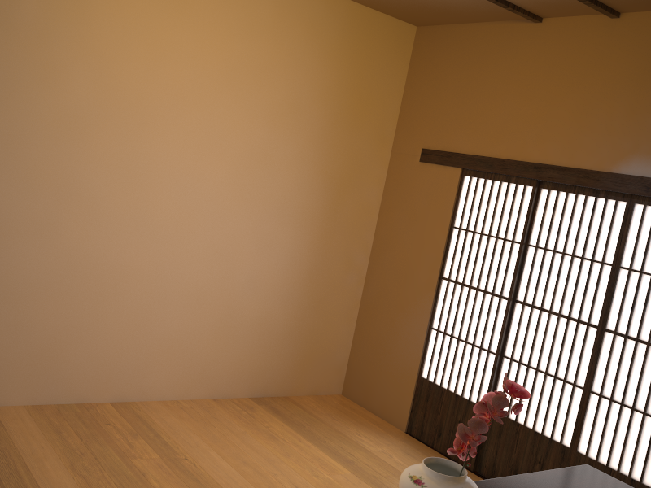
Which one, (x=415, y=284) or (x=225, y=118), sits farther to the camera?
(x=415, y=284)

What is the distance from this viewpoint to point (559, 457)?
440 centimetres

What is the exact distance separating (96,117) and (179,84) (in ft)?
1.92

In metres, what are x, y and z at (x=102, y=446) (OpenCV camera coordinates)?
(-1.26, 1.15, 4.13)

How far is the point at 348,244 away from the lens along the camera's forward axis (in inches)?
227

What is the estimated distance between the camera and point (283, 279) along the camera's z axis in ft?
17.9

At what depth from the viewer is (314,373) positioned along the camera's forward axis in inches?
229

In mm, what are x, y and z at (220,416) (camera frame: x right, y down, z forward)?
(-715, 1182, 4959)

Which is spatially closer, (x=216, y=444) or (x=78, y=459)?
(x=78, y=459)

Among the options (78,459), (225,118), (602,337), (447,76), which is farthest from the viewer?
(447,76)

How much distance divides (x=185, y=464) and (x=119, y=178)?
180cm

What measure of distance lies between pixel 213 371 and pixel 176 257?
3.03 ft

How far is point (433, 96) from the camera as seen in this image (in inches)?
217

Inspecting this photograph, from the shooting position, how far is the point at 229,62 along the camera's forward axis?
4.85m

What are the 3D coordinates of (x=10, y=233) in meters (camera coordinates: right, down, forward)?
(-1.85, -0.06, 4.25)

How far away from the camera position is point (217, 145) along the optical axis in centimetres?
492

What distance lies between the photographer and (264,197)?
17.1 ft

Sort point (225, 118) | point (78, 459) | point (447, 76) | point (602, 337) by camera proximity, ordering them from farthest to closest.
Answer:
point (447, 76) > point (225, 118) > point (602, 337) > point (78, 459)

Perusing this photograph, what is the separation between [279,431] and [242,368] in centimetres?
67

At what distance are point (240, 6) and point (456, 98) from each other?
1.70 m

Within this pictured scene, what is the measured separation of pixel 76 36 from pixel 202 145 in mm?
1043

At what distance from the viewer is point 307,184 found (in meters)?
5.41

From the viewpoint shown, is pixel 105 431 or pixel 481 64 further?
pixel 481 64
